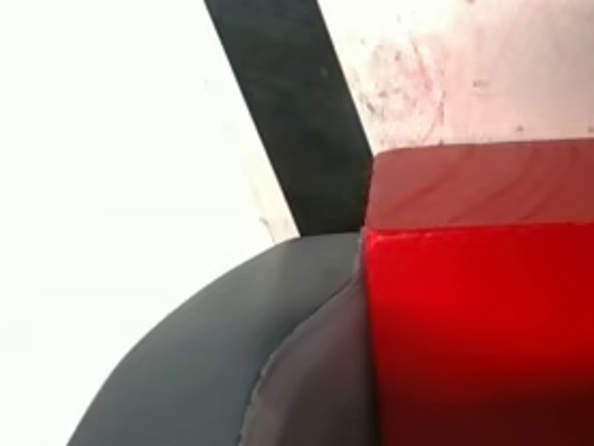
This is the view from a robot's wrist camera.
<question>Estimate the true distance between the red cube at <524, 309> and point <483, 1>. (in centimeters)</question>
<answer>Close to 5.4 centimeters.</answer>
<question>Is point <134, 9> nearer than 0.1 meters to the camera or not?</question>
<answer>No</answer>
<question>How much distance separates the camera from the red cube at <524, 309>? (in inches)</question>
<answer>It's 4.0 inches away.</answer>
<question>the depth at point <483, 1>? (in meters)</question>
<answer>Around 0.132 meters.</answer>
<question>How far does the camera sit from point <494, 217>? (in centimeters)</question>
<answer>Approximately 10.3 centimeters.</answer>
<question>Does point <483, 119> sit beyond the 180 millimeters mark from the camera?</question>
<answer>No</answer>
